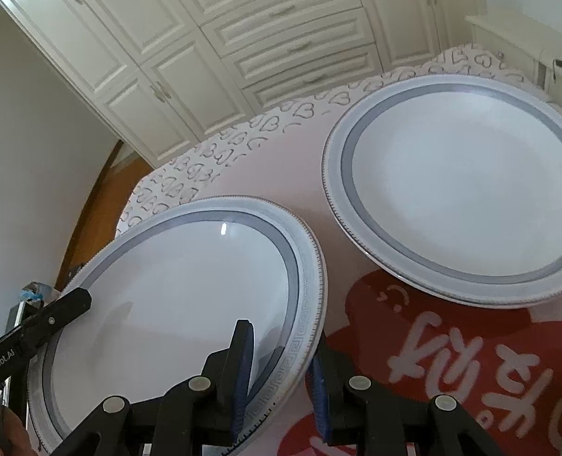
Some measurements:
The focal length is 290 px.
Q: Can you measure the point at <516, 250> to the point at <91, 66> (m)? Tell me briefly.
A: Just about 1.899 metres.
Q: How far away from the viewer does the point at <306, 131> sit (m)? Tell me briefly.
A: It's about 0.260 metres away.
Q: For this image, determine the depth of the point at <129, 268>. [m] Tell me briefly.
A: It's roughly 0.193 metres from the lens.
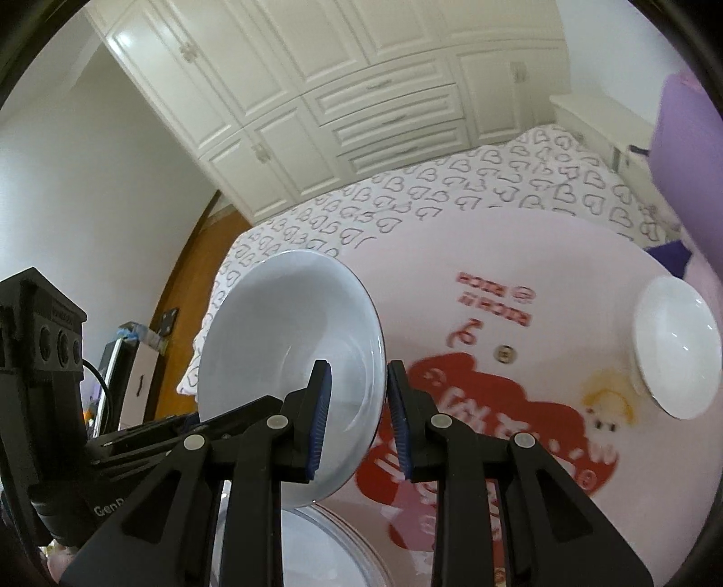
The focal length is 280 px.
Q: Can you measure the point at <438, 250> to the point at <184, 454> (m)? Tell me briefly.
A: Just about 0.295 metres.
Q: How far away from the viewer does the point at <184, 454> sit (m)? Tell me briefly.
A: It's about 0.058 metres away.
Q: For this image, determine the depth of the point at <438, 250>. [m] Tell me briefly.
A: It's roughly 0.299 metres from the lens.
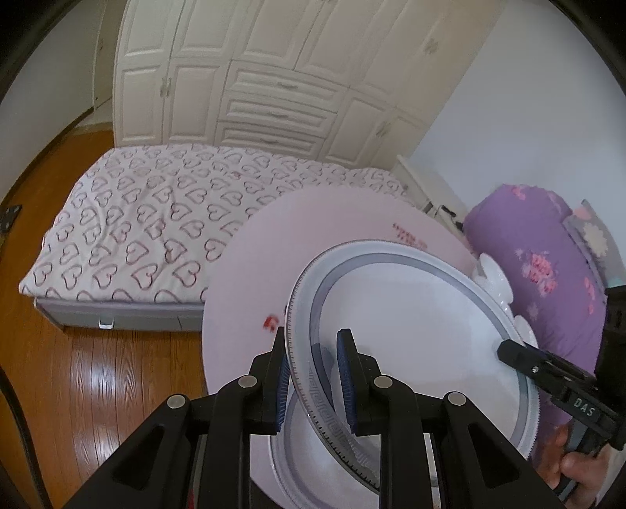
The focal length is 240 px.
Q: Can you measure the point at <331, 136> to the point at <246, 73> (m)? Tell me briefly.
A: Just about 0.749 metres.
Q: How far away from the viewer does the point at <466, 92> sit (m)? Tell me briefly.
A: It's about 1.269 metres away.
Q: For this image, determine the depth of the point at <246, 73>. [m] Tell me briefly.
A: It's roughly 1.085 metres from the lens.
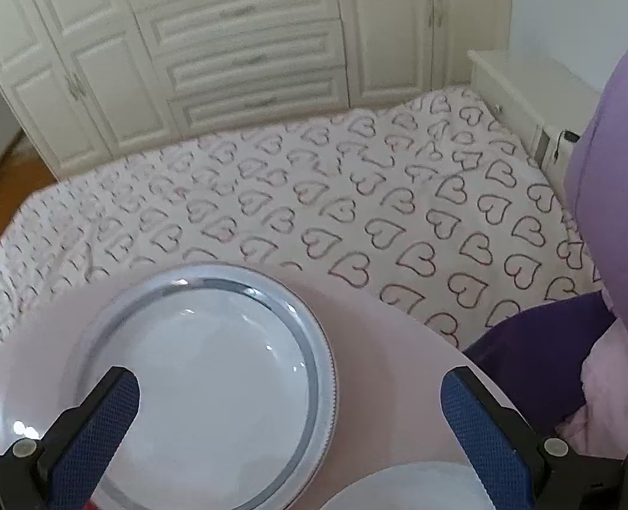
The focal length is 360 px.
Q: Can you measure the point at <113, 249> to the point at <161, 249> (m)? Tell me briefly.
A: Just about 0.166 metres.
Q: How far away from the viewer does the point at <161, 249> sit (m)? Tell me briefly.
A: It's about 0.891 metres away.
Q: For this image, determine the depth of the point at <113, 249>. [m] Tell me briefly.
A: It's roughly 0.914 metres from the lens.
